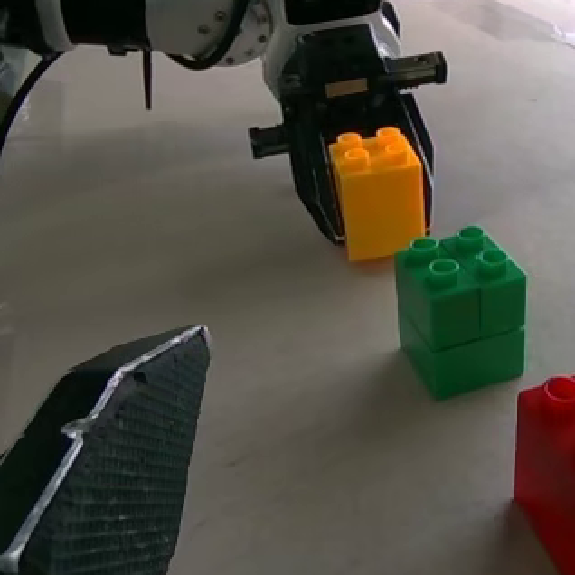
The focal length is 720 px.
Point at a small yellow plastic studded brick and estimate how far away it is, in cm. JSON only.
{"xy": [378, 176], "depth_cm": 26.7}
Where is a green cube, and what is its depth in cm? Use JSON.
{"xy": [478, 364], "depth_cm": 22.0}
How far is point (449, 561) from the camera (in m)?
0.174
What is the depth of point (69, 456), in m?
0.065
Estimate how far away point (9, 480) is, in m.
0.064
